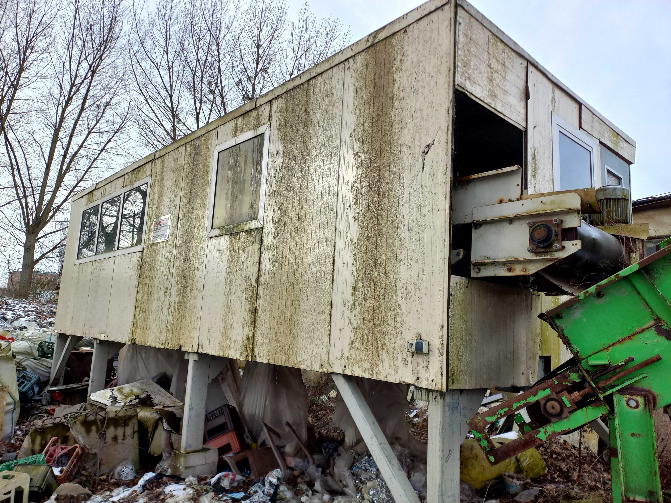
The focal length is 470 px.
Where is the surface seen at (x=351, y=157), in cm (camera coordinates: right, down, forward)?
(13, -74, 365)

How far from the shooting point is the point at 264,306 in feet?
14.1

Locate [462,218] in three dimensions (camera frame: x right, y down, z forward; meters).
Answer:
(0.89, -0.23, 3.27)

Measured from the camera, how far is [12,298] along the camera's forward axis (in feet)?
57.2

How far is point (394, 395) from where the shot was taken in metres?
4.76

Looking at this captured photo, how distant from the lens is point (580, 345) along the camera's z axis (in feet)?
8.45

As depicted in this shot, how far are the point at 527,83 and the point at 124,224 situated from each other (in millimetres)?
6051

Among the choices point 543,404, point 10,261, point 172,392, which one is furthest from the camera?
point 10,261

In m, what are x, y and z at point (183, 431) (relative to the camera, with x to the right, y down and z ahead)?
(-1.61, 1.91, 4.94)

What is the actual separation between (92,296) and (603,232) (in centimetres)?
761

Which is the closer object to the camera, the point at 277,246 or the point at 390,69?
the point at 390,69

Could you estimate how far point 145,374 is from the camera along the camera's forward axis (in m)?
7.20

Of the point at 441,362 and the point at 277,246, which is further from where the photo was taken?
the point at 277,246

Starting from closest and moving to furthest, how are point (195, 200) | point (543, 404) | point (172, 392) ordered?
1. point (543, 404)
2. point (195, 200)
3. point (172, 392)

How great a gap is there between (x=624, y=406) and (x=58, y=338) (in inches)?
371

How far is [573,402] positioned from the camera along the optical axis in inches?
98.4

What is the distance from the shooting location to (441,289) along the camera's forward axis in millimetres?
2852

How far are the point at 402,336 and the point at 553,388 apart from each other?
3.03ft

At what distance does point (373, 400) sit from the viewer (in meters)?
4.83

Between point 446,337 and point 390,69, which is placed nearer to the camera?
point 446,337

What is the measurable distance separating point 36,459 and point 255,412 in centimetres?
220

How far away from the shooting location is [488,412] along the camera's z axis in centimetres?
275

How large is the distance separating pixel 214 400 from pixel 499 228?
14.2ft
